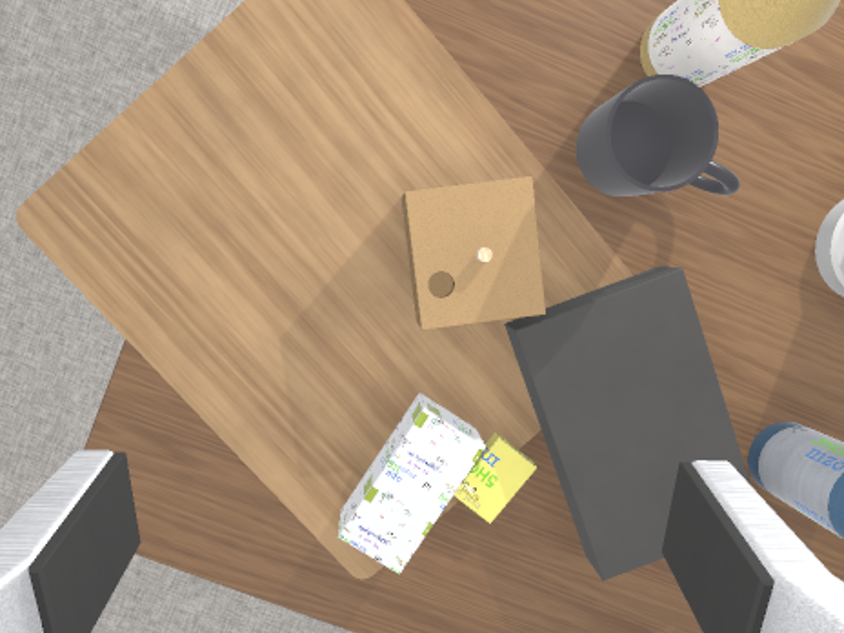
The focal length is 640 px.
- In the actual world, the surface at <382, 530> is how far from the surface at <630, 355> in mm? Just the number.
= 225
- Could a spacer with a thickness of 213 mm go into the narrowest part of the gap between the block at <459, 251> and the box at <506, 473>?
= nope
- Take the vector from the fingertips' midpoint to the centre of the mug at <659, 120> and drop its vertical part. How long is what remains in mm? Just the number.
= 227
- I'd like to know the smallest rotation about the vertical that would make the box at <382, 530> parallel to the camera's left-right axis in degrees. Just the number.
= 56
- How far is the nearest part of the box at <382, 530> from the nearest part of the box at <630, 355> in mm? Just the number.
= 50
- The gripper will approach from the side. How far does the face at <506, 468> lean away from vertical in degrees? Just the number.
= 90
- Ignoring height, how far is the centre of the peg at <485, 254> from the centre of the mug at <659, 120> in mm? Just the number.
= 146
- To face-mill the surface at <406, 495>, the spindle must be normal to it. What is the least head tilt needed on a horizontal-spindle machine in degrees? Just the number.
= 90
